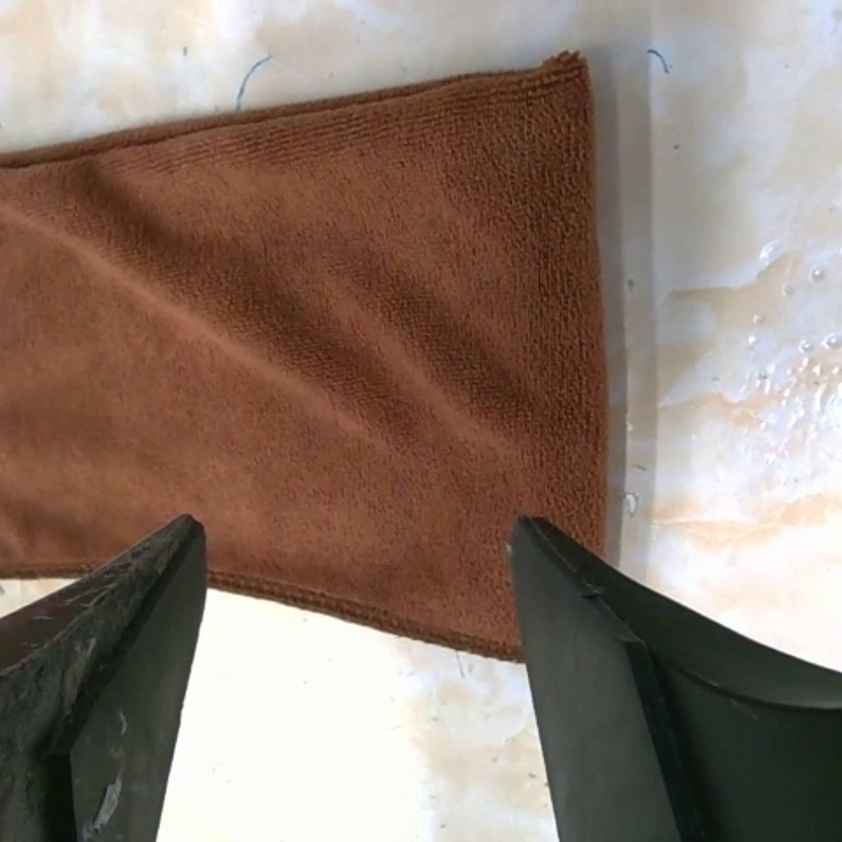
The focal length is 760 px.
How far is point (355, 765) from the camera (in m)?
0.289
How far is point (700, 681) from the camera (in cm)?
7.0
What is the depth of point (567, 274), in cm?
18.6
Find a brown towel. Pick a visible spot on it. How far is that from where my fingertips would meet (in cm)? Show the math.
Where the fingertips would meet: pixel (362, 531), depth ≈ 14.9 cm
Brown towel: pixel (235, 316), depth ≈ 22.3 cm
Ahead = object depth - fingertip depth = 22.3 - 14.9 = 7.4 cm
Right of the fingertips ≈ -3.9 cm
Down from the fingertips ≈ -5.3 cm
Straight-line distance = √(ahead² + right² + down²) = √(7.4² + (-3.9)² + (-5.3)²) = 9.9 cm
